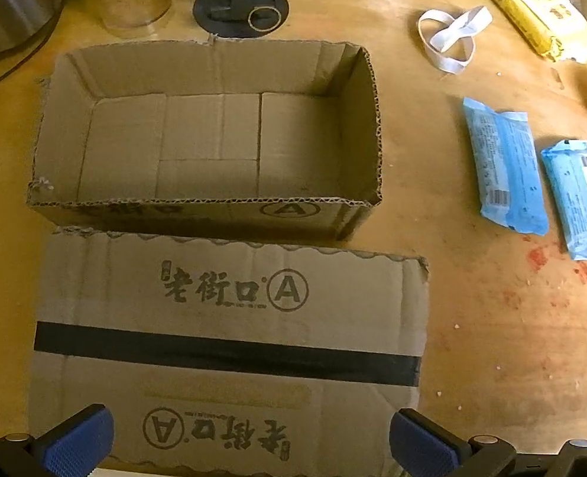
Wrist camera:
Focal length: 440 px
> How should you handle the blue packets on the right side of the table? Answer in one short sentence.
Grip them gently so the thin wrapping doesn't tear.
> What is the depth value of the open cardboard box at pixel (207, 130)? Use a full sentence.
The camera's distance to the open cardboard box at pixel (207, 130) comes out to 35.1cm.
> whats closer to the camera the surface at (534, 390) or the surface at (116, 240)
Use a full sentence.
Of the two, the surface at (534, 390) and the surface at (116, 240), the one nearest the camera is the surface at (116, 240).
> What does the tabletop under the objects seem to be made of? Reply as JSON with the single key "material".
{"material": "wood"}
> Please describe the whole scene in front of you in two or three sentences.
A wooden table holds two cardboard boxes, one open and empty and the other closed with a dark stripe across its top. To the right are blue packets, a loop of white strap and part of a yellow package. The two tips of your gripper show at the bottom of the view.
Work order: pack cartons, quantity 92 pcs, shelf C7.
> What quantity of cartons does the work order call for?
92 pcs
> Is the surface at (409, 260) farther from the camera than the surface at (520, 220)?
no
